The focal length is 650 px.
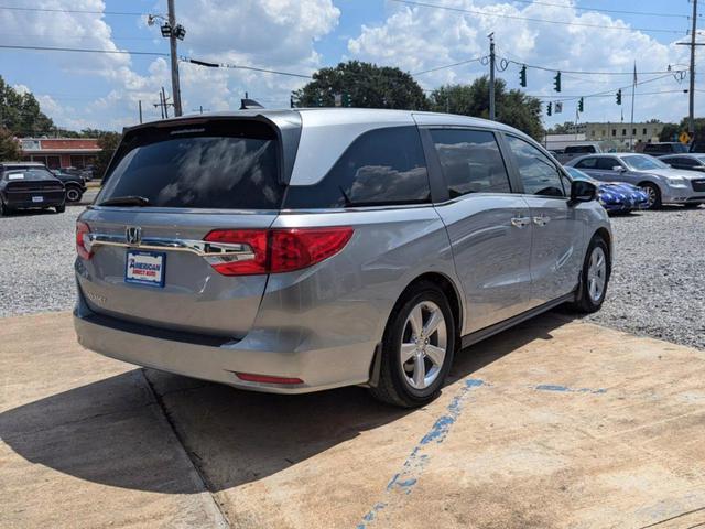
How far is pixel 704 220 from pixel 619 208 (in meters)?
2.02

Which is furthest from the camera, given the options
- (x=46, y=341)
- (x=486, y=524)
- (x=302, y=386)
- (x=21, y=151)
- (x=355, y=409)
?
(x=21, y=151)

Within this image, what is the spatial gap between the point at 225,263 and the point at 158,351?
0.67 metres

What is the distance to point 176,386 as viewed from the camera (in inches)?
182

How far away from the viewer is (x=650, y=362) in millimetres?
4777

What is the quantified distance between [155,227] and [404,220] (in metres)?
1.39

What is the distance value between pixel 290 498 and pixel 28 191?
66.1 feet

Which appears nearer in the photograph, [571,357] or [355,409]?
[355,409]

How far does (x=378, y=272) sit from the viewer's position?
3.52 metres

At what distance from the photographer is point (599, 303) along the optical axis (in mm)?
6398

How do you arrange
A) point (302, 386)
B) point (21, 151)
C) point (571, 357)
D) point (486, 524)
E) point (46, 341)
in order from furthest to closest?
point (21, 151)
point (46, 341)
point (571, 357)
point (302, 386)
point (486, 524)

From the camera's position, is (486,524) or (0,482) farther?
(0,482)

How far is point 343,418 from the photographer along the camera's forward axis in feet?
13.0

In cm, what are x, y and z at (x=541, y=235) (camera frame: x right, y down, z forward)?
(151, -23, 516)

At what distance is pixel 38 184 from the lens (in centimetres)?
2045

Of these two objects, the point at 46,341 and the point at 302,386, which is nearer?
the point at 302,386

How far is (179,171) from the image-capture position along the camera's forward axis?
11.9 ft

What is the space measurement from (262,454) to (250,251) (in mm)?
1154

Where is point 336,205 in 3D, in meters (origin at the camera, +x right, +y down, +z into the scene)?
(-0.08, -0.31, 3.42)

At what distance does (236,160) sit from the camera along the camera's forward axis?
3438 mm

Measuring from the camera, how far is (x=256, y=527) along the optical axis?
2812 mm

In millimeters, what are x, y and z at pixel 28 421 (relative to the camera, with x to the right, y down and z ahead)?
(-2041, 987, 4062)

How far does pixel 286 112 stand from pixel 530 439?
2253 mm
